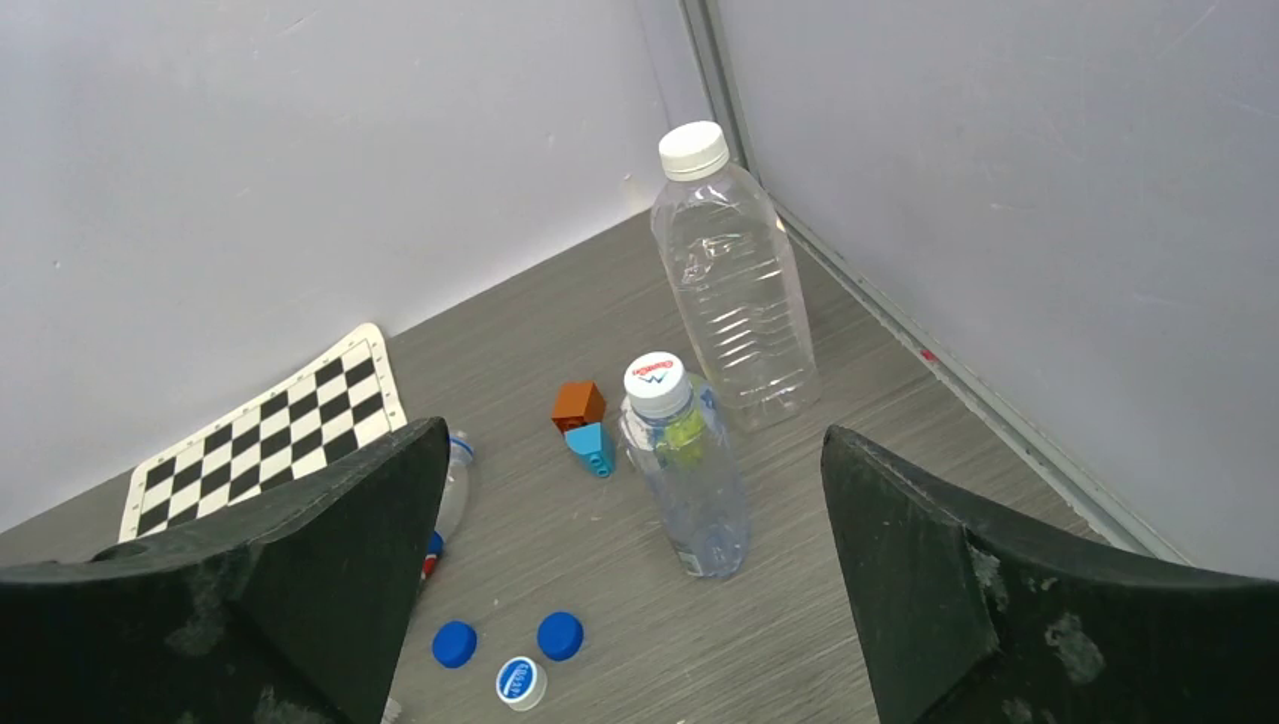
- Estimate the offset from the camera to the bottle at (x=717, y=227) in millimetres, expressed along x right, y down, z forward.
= [45, -84, 401]
